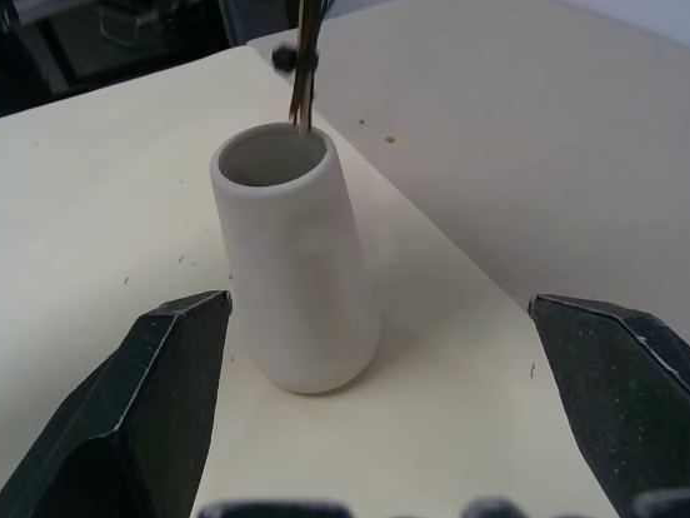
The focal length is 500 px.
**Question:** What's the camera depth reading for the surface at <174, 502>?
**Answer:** 0.070 metres.

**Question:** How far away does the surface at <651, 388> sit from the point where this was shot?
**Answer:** 0.068 metres.

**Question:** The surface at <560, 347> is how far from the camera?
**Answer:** 0.091 metres.

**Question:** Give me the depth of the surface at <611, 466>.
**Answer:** 0.076 metres.

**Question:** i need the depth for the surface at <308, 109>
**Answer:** 0.196 metres.

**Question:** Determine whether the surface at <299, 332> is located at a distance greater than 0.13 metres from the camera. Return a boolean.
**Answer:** True

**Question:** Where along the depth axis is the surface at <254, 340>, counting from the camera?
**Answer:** 0.268 metres.

